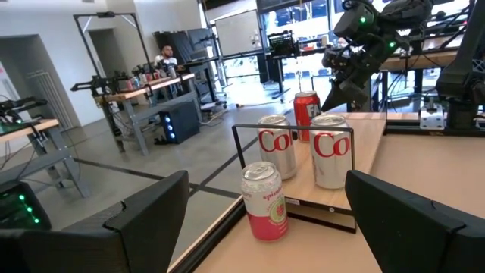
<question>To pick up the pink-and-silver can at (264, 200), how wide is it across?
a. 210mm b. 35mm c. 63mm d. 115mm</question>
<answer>c</answer>
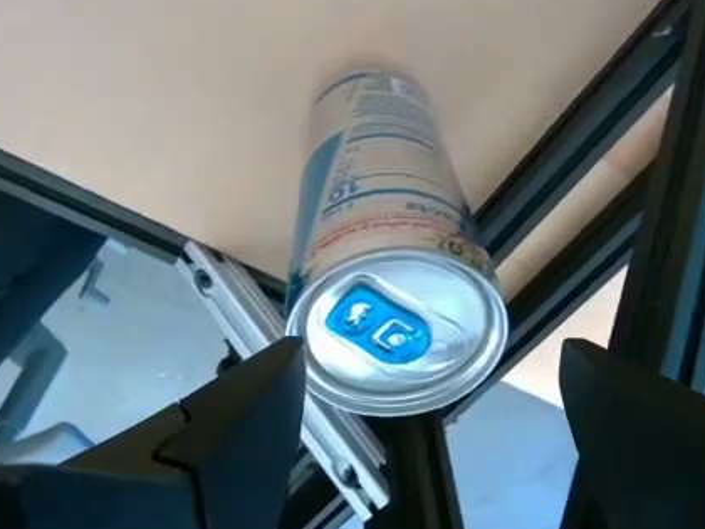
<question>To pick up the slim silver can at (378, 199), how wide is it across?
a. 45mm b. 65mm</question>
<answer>a</answer>
